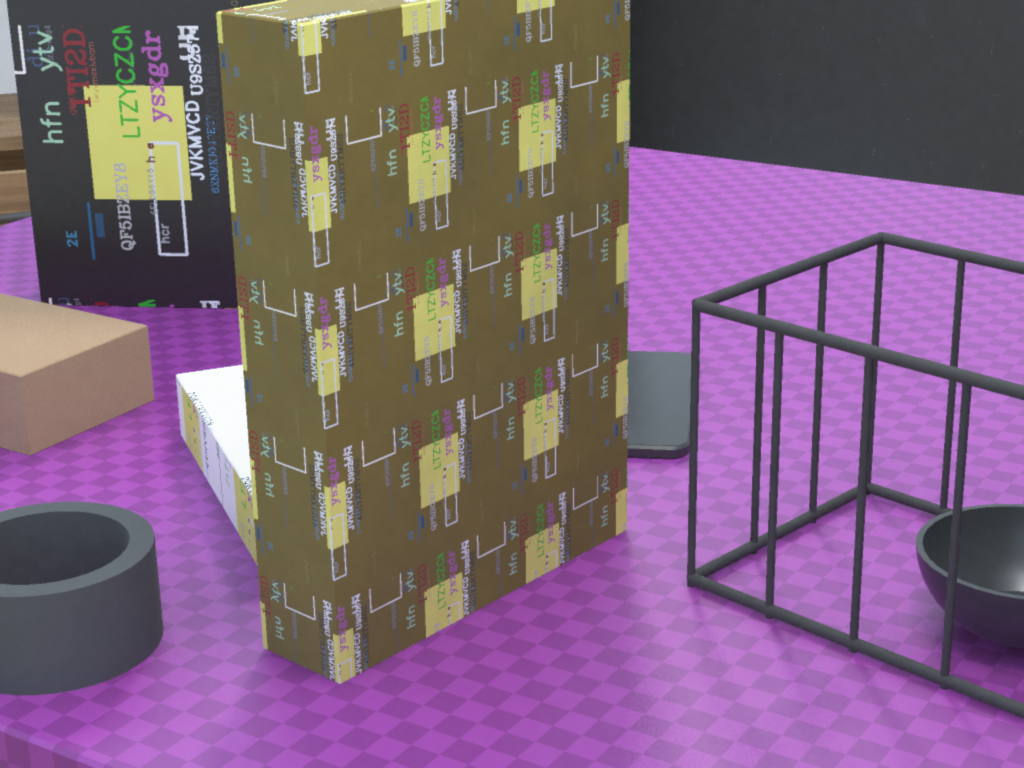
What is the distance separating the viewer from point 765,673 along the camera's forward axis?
79.4 cm

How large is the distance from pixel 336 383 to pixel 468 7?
0.167 metres

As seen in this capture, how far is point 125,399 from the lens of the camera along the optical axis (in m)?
1.097

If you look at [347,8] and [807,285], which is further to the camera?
[807,285]

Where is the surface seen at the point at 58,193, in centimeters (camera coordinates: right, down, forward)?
(-31.9, -13.4, 127.0)

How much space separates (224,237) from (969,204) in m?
0.637

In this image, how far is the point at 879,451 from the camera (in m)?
1.024

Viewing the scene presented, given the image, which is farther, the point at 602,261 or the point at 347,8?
the point at 602,261

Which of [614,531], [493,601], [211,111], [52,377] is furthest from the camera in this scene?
[211,111]

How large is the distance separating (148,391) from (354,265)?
0.410 m

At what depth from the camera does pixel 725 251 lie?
139.9 centimetres

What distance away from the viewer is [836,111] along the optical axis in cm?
272.8

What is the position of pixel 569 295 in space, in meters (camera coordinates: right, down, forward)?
(0.027, -0.042, 0.852)

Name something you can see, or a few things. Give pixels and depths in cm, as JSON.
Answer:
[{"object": "box", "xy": [426, 305], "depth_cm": 77.8}]

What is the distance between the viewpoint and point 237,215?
29.41 inches

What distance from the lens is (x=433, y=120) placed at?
0.755 m

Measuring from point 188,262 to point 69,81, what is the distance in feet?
0.485

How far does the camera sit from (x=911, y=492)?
971 mm
